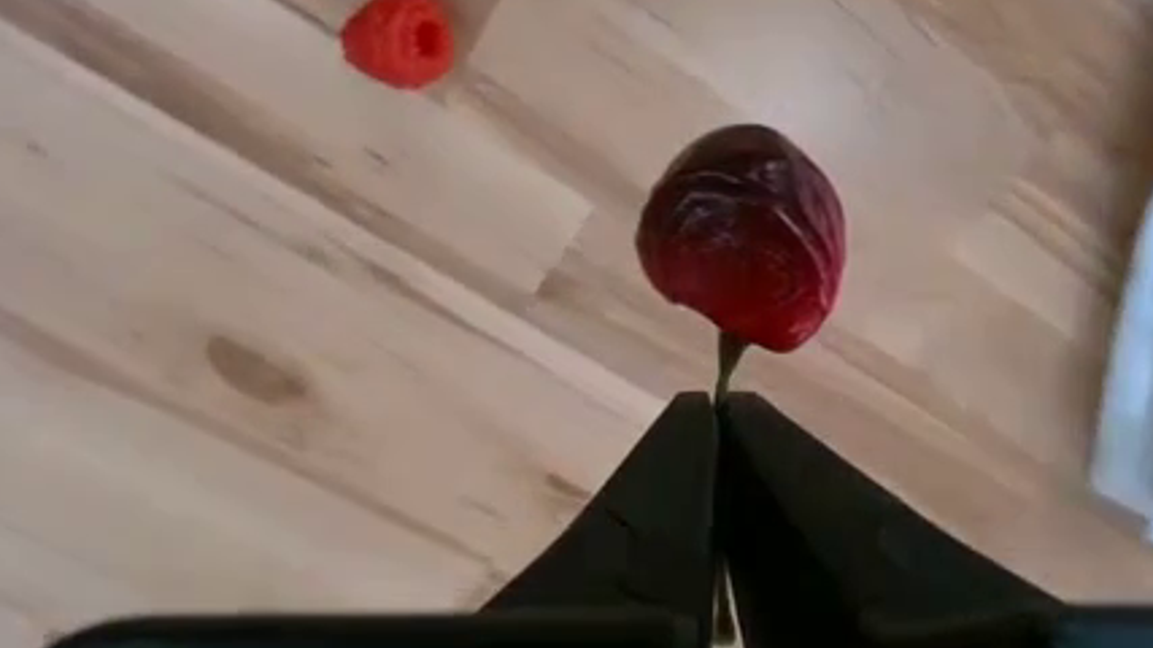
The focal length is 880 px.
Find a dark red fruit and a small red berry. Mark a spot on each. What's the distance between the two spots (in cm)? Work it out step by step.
Dark red fruit: at (741, 236), depth ≈ 10.4 cm
Small red berry: at (403, 36), depth ≈ 20.3 cm
Difference across the image ≈ 8.5 cm
Depth difference = 20.3 - 10.4 = 9.9 cm
Total distance = √(difference across the image² + depth difference²) = √(8.5² + 9.9²) = 13.0 cm
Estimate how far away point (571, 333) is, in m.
0.26
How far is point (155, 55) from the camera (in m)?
0.23
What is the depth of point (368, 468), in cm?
28.9
